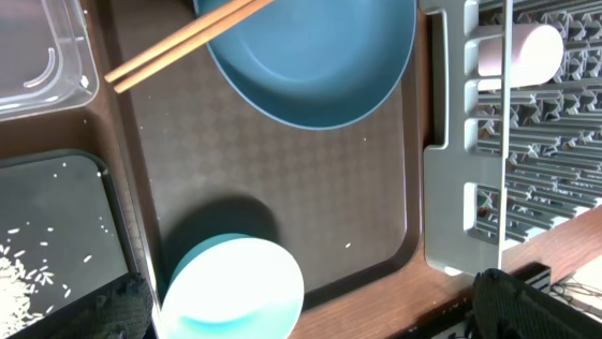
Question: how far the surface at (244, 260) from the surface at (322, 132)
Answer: around 14.6cm

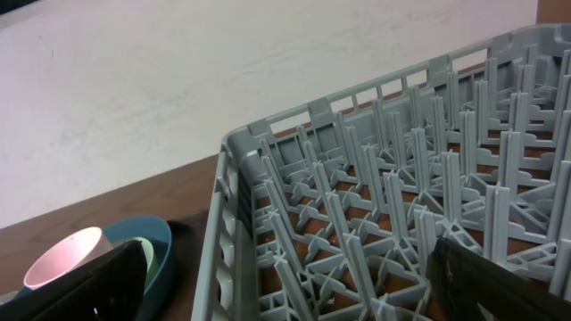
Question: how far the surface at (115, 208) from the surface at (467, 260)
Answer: around 63.4cm

